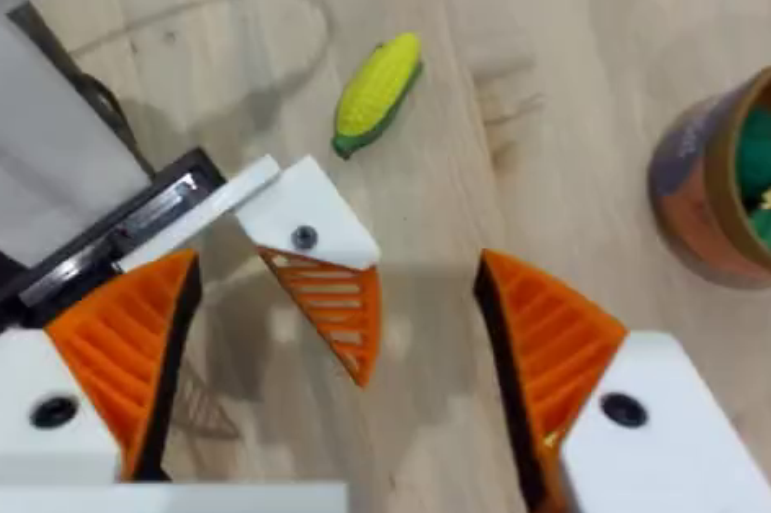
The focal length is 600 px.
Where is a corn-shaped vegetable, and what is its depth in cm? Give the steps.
Position in the image: (378, 87)
Opposite edges: (336, 152), (416, 32)
Apparent size = sqrt((416 - 336)^2 + (152 - 32)^2) = 144 px
True size ≈ 9.6 cm
Distance = focal length * true size / apparent size = 600 * 9.6 / 144 = 40.0 cm
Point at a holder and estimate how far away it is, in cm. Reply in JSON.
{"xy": [713, 195], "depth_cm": 34.4}
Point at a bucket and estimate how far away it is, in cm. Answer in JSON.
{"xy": [758, 169], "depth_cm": 36.9}
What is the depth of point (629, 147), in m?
0.42
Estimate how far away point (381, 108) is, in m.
0.39
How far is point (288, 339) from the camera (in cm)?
42.2
